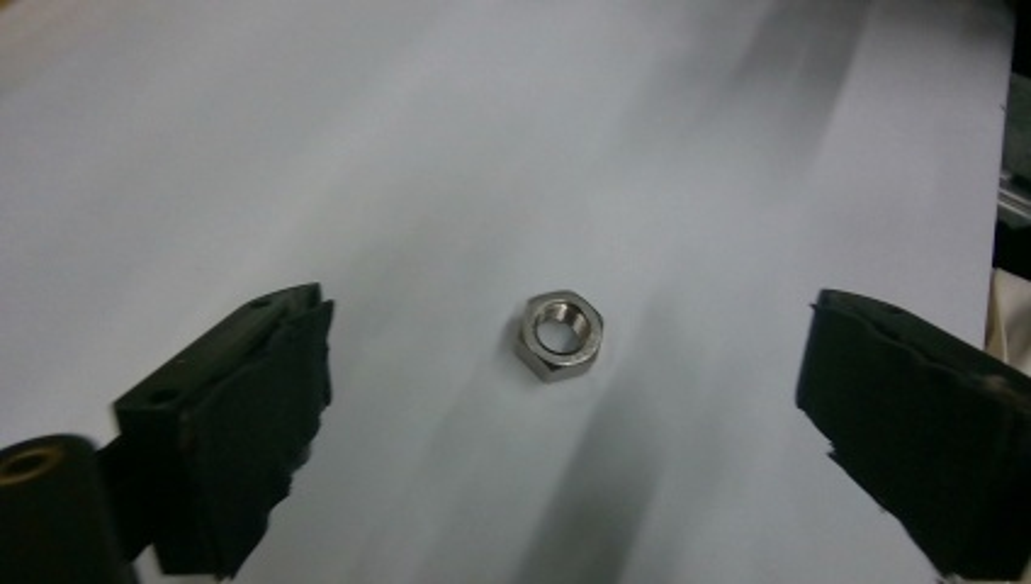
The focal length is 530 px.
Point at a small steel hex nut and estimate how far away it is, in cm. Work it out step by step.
Pixel: (560, 307)
Edges: (559, 293), (559, 378)
Apparent size = 378 − 293 = 85 px
Physical size ≈ 2.3 cm
Distance = focal length × physical size ÷ apparent size = 530 × 2.3 ÷ 85 = 14.3 cm
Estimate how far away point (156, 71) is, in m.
0.177
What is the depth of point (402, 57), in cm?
19.1
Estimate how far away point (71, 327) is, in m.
0.139
